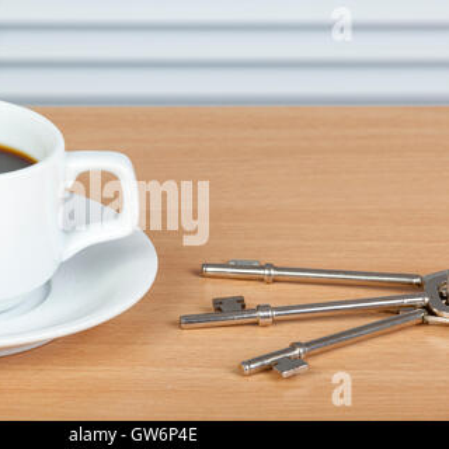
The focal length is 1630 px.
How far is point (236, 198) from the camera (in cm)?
72.3
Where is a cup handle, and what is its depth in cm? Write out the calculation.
Position in the image: (128, 198)
Endpoints: (96, 243), (108, 152)
Size in pixels = √((108 - 96)² + (243 - 152)²) = 92 px
Real size ≈ 3.4 cm
Depth = focal length × real size / size in pixels = 1630 × 3.4 / 92 = 60.2 cm
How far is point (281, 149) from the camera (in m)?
0.778
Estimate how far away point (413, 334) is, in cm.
61.3
